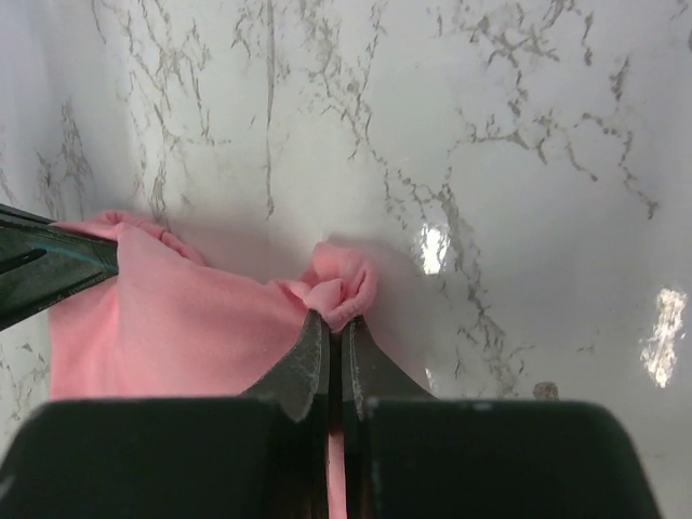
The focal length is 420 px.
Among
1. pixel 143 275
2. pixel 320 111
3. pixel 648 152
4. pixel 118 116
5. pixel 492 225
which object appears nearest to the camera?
pixel 648 152

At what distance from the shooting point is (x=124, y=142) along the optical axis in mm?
218

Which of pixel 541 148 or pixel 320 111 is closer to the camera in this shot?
pixel 541 148

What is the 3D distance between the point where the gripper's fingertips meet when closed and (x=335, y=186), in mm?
48

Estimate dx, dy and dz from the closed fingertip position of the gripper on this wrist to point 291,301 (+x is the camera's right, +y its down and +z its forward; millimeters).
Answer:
(-18, -5, 11)

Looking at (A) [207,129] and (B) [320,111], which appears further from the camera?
(A) [207,129]

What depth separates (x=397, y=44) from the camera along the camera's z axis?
136mm

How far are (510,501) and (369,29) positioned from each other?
145 mm

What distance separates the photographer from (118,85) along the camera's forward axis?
0.700 feet

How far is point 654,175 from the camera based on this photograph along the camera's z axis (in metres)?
0.106

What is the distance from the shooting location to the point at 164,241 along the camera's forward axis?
20.3 cm

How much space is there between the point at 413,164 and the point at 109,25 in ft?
0.589

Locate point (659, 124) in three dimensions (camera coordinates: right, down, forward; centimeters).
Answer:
(7.9, -3.4, 10.4)

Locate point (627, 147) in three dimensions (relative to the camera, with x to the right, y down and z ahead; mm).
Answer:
(73, -29, 108)

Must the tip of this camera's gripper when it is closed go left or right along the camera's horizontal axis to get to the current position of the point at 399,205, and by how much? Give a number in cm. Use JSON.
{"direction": "right", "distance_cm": 2.1}

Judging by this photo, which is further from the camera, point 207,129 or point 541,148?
point 207,129

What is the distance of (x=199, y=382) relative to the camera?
16.9 centimetres

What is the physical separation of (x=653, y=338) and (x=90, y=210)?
27.0 centimetres

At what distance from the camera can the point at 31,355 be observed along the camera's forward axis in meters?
0.316

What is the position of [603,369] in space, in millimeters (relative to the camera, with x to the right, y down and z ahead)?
(74, 31, 119)

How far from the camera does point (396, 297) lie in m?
0.149

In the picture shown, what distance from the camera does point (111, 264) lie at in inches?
8.03

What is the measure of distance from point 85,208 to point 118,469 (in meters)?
0.258

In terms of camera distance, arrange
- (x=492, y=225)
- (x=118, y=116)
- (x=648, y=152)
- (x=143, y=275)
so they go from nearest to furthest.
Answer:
1. (x=648, y=152)
2. (x=492, y=225)
3. (x=143, y=275)
4. (x=118, y=116)

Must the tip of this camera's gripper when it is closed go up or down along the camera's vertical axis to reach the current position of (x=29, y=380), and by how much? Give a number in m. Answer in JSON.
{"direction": "down", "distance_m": 0.072}

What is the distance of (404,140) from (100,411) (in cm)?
12.4

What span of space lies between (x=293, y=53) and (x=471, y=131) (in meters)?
0.075
